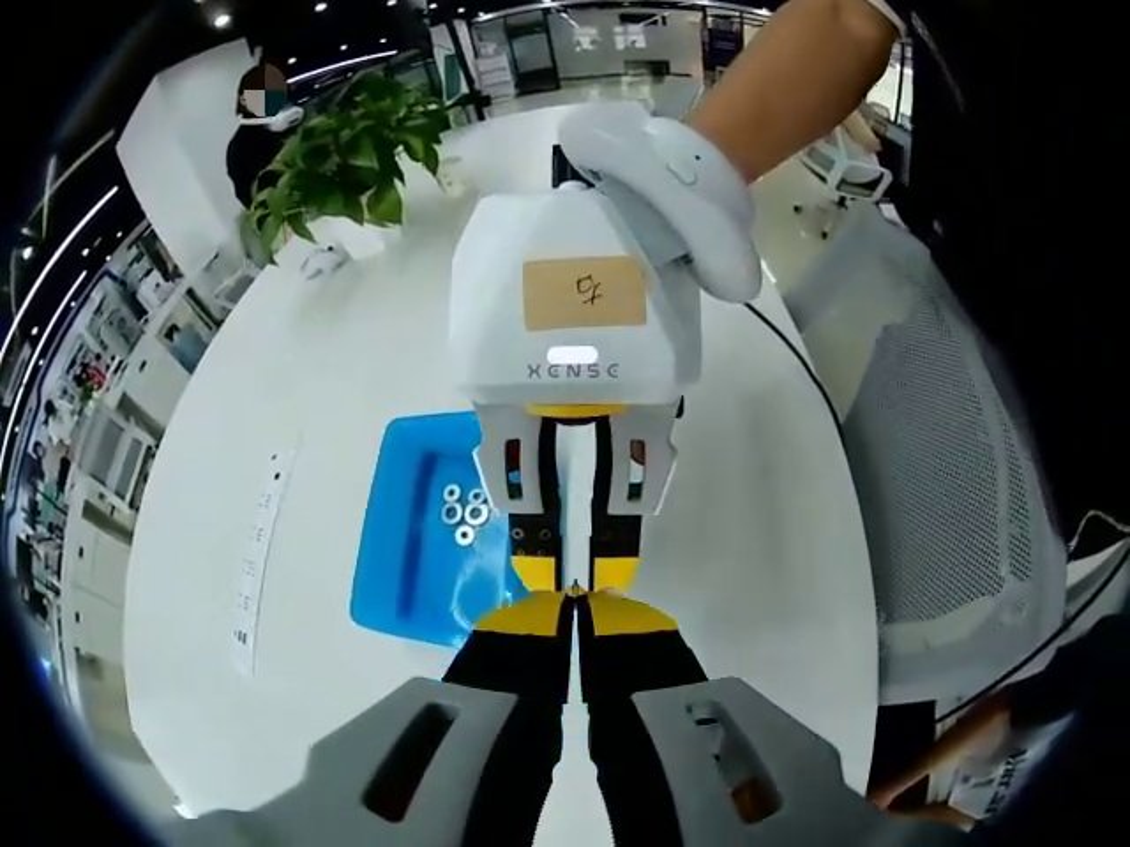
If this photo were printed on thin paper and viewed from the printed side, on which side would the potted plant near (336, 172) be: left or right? left
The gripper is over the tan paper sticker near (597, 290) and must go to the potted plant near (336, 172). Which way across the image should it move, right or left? left
